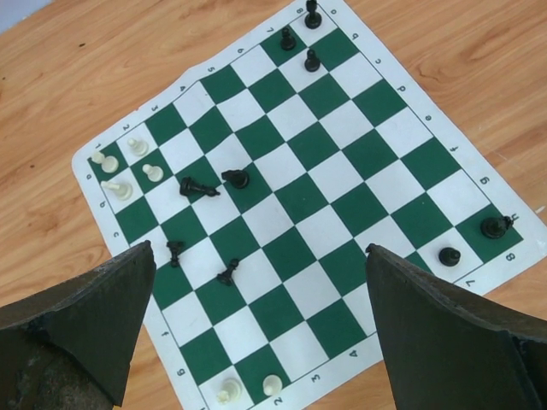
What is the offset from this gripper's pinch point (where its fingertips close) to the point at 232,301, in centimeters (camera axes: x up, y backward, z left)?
(-6.8, -18.0, 3.2)

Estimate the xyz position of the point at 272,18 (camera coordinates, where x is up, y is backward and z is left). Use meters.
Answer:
(0.199, -0.393, 0.002)

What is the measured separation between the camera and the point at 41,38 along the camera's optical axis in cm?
44.6

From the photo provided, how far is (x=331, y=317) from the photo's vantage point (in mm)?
311

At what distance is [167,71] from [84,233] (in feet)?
0.640

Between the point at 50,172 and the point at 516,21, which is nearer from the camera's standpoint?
the point at 516,21

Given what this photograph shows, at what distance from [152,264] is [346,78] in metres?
0.285

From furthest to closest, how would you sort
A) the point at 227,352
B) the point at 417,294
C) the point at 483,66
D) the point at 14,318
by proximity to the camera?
the point at 483,66 > the point at 227,352 > the point at 417,294 > the point at 14,318

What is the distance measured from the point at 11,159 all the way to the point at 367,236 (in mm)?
400

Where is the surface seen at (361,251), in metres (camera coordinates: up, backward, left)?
(-0.040, -0.320, -0.075)

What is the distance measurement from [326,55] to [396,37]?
0.069 m

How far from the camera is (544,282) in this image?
0.952ft

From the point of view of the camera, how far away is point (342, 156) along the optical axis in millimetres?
343

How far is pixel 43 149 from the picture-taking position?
40.7cm

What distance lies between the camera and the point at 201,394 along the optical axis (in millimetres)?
315

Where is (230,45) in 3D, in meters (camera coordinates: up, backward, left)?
(0.170, -0.394, 0.047)

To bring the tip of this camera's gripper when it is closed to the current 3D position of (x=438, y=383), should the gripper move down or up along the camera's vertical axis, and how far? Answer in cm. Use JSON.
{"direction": "down", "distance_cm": 2.5}

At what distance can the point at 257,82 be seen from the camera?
14.86 inches

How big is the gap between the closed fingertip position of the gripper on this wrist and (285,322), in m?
0.187

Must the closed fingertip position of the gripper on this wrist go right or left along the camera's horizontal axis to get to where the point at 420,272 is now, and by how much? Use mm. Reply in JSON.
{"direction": "right", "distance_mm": 51}

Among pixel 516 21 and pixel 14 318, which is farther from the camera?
pixel 516 21

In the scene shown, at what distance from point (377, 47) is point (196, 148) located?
0.204 metres

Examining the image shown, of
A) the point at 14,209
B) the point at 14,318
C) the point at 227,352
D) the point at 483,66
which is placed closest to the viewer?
the point at 14,318

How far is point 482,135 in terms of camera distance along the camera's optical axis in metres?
0.325

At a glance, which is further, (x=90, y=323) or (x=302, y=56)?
(x=302, y=56)

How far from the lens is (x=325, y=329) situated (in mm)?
310

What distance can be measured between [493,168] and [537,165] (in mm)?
34
